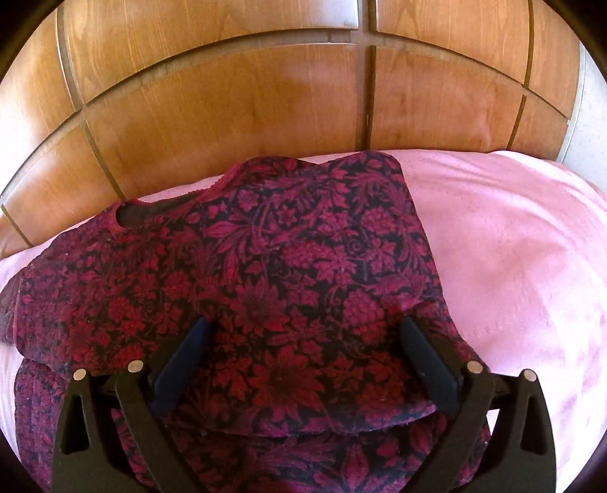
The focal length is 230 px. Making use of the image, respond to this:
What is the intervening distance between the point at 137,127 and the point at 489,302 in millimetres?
426

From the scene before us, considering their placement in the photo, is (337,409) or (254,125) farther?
(254,125)

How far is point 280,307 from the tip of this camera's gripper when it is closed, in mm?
22

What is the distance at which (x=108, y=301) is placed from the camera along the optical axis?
13.0cm

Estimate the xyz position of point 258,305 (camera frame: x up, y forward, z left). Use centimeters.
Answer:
(-2.6, 11.5, 2.2)

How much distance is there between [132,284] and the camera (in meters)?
0.135

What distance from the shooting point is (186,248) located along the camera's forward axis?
0.453ft

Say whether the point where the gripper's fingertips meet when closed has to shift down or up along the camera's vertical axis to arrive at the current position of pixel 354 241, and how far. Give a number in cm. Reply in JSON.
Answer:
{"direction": "up", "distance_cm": 4.3}

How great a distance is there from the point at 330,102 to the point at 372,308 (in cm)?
27.9

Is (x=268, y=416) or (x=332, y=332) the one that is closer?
(x=268, y=416)

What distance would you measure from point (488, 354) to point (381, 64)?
33.0cm

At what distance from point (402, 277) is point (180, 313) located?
0.125m

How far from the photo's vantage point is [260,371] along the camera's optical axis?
0.312 ft

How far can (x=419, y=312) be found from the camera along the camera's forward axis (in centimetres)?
10.1

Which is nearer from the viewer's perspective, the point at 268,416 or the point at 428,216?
the point at 268,416

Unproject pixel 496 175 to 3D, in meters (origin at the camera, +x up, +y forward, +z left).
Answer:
(0.115, 0.238, -0.283)

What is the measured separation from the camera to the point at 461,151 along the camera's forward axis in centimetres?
32.3

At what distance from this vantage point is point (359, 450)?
0.075m

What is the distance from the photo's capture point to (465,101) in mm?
255

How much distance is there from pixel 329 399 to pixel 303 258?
71mm

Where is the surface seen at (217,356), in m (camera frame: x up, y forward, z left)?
(-0.050, 0.101, 0.041)

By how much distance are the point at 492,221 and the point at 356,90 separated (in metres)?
0.234

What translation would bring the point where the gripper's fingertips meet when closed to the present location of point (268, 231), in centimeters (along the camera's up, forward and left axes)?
(4.9, 0.2, 2.0)

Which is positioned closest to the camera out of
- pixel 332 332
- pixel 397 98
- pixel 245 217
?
pixel 332 332

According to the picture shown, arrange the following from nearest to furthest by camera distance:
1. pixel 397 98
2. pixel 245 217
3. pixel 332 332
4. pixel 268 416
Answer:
pixel 268 416 < pixel 332 332 < pixel 245 217 < pixel 397 98

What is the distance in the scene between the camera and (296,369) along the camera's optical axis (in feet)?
0.309

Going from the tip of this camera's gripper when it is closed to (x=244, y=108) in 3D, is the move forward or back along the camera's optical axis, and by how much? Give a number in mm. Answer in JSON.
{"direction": "forward", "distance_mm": 126}
